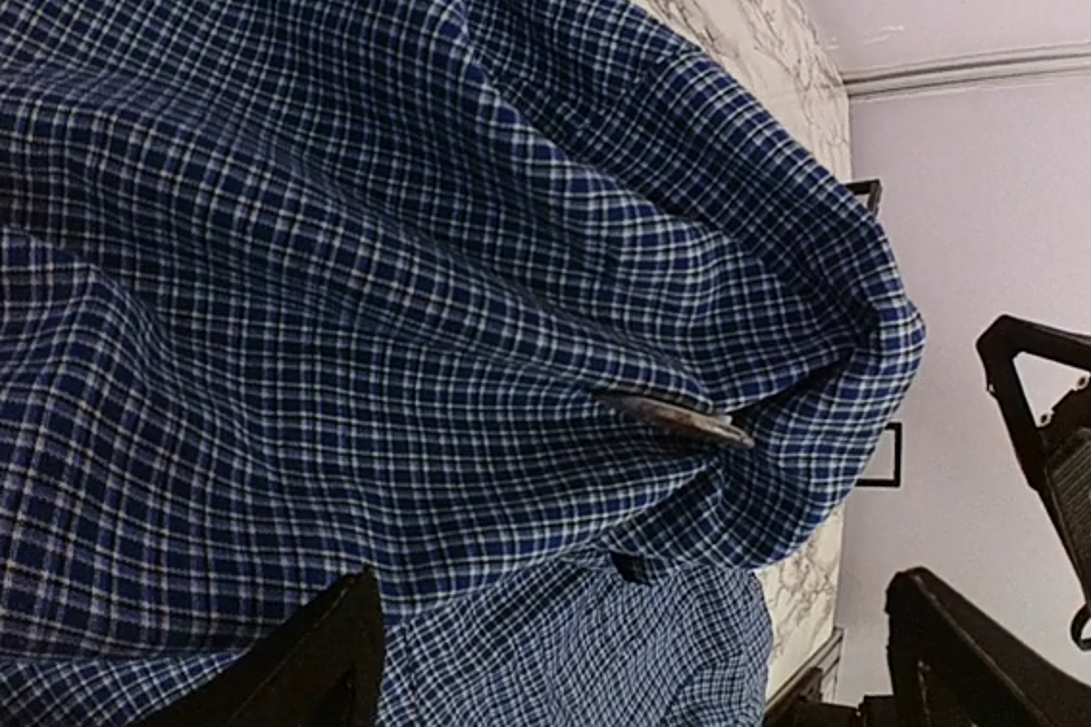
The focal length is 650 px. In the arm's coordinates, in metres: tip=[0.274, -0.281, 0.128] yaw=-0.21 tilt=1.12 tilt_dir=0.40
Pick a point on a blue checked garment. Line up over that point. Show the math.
Blue checked garment: at (391, 331)
Going straight down, the gripper lands at: (413, 554)
Gap right in the picture ≈ 0.003 m
Gap up in the picture ≈ 0.047 m
Picture right, in the arm's axes = (cos(yaw), sin(yaw)) = (cos(-0.21), sin(-0.21)) = (0.978, -0.208)
Picture up, in the arm's axes = (-sin(yaw), cos(yaw)) = (0.208, 0.978)
Move = gap right × picture right + gap up × picture up = 0.003 × (0.978, -0.208) + 0.047 × (0.208, 0.978) = (0.013, 0.045) m
Goal = tip + move = (0.274, -0.281) + (0.013, 0.045) = (0.287, -0.236) m
Length of the move = √(0.013² + 0.045²) = 0.047 m
Already lined up (within 0.02 m)? 0.047 ≥ 0.02, so no
